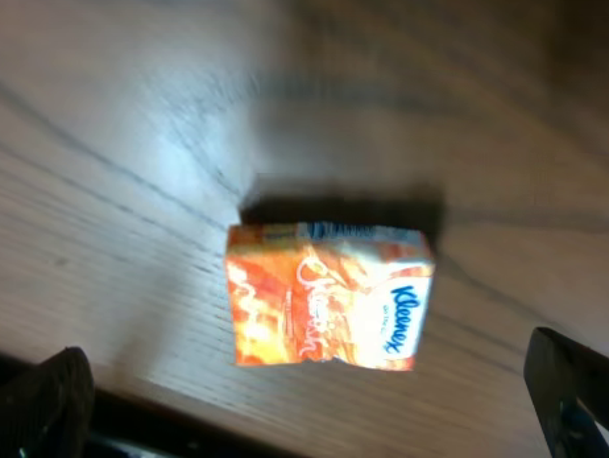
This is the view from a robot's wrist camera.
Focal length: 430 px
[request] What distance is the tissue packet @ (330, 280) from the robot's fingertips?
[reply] 6.1 cm.
